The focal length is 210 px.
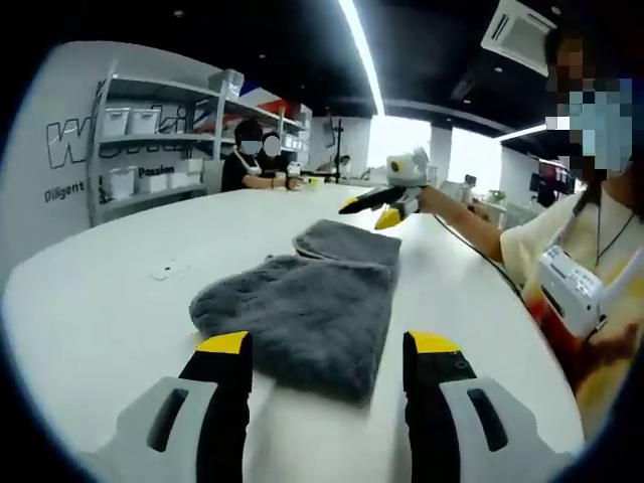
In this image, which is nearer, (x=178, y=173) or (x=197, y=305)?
(x=197, y=305)

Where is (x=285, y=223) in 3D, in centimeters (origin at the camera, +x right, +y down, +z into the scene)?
(-11.1, -4.9, 57.7)

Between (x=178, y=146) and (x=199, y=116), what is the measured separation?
58.0cm

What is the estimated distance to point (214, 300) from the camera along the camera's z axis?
174mm

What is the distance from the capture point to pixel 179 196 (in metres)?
2.277

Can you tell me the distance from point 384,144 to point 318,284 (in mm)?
6309

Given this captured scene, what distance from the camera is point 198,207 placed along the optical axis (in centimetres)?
73.7

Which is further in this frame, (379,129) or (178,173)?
(379,129)

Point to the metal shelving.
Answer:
[151,141]

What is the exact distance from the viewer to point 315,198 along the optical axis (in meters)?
1.046

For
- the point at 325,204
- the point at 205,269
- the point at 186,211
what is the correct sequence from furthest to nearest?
the point at 325,204
the point at 186,211
the point at 205,269

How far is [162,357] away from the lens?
0.132 meters

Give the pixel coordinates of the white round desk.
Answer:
(92,302)

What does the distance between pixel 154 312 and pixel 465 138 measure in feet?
23.068

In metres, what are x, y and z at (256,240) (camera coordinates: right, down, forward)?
(-0.148, -0.002, 0.437)

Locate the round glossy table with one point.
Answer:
[121,302]

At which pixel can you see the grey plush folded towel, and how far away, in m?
[302, 306], 0.207 m

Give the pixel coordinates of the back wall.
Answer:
[60,131]

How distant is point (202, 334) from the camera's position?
16.7cm

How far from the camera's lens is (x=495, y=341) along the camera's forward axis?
175mm

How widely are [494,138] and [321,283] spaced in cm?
711.9

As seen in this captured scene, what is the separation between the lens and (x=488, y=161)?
182.67 inches
